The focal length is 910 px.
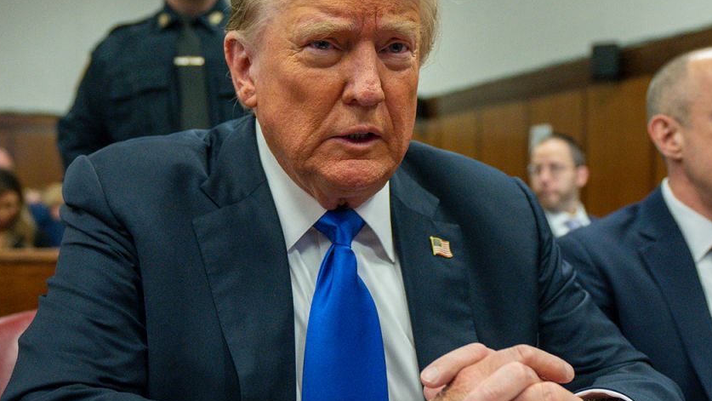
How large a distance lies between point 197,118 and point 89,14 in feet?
34.0

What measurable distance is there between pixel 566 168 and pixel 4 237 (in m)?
3.34

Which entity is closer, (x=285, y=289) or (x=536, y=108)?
(x=285, y=289)

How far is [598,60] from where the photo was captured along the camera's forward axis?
847cm

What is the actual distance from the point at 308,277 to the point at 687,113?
1357 millimetres

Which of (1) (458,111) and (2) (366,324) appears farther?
(1) (458,111)

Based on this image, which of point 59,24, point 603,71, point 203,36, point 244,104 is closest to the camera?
point 244,104

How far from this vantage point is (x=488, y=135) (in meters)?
10.8

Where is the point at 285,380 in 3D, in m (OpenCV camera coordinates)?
(-0.10, 0.25, 1.27)

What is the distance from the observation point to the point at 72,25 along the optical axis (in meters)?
12.4

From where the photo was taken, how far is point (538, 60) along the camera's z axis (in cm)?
966

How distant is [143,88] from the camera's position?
2884mm

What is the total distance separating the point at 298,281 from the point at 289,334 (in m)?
0.11

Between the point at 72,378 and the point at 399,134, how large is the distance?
0.55 m

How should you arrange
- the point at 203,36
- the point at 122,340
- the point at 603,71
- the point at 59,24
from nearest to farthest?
the point at 122,340
the point at 203,36
the point at 603,71
the point at 59,24

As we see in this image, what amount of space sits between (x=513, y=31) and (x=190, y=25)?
7503 millimetres

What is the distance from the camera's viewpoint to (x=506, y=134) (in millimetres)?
10403

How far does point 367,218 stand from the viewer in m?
1.43

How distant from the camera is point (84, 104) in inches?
117

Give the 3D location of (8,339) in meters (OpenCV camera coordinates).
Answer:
(-0.55, 0.22, 1.48)

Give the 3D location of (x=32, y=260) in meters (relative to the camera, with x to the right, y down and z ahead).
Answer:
(-1.34, 0.25, 3.91)

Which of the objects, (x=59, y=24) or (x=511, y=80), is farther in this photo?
(x=59, y=24)

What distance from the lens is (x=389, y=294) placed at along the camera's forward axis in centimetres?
142
